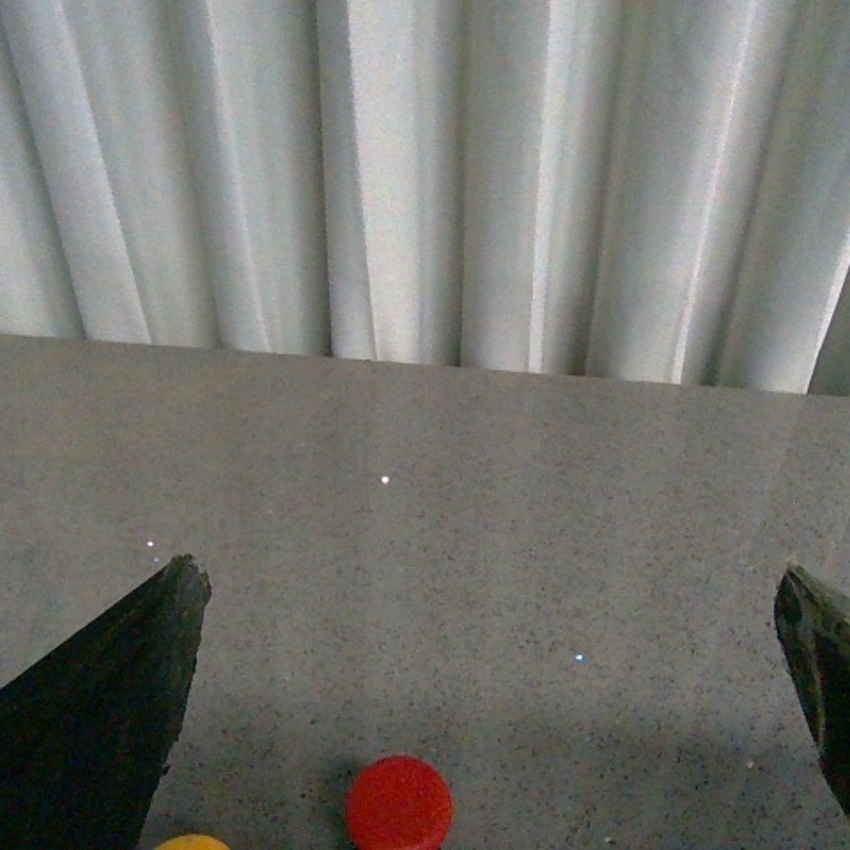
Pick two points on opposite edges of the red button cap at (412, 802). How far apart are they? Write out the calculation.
Real span ≈ 3.8 cm
Opposite edges: (346, 802), (452, 802)
Span in the image = 452 − 346 = 106 px
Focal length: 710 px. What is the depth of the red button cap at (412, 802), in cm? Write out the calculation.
Distance = focal length × real span / span in the image = 710 × 3.8 / 106 = 25.5 cm
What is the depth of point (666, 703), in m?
0.362
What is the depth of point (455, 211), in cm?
64.2
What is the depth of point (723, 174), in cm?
59.2
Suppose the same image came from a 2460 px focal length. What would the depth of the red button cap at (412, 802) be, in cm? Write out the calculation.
Distance = focal length × real span / span in the image = 2460 × 3.8 / 106 = 88.2 cm
